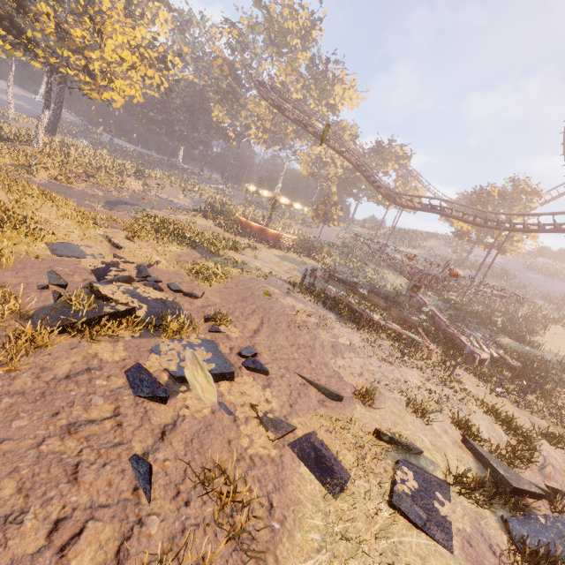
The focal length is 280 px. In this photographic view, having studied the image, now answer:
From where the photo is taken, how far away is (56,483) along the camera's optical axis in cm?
351

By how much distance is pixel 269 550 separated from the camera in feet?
11.6

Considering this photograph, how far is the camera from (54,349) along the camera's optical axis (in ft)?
17.4

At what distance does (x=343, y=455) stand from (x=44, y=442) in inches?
198

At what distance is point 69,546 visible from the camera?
3014 mm

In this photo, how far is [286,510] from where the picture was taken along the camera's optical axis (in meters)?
4.23

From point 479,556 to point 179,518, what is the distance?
16.2ft

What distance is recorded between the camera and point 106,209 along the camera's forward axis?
17984 mm

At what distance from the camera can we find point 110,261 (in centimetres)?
1025

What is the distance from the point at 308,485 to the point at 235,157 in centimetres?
7458

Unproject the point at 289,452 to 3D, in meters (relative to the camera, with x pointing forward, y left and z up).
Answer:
(5.27, -0.12, -3.17)

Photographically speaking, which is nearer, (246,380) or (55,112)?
(246,380)

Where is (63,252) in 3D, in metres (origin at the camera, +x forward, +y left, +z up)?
(9.76, 7.58, 1.02)

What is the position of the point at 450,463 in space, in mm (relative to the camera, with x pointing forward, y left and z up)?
(6738, -4011, -4306)

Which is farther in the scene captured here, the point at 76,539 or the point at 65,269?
the point at 65,269

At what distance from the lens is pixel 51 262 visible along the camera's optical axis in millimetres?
8844

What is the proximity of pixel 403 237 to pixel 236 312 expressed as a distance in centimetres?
6649

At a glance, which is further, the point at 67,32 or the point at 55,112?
the point at 55,112

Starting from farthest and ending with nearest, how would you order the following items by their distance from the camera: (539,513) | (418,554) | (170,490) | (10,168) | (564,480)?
(10,168) > (564,480) > (539,513) > (418,554) > (170,490)

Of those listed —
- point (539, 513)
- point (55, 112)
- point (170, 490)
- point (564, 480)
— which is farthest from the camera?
point (55, 112)

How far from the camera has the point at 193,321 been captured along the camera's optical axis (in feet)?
28.3

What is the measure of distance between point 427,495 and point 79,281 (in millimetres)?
10190

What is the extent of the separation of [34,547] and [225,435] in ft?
8.75
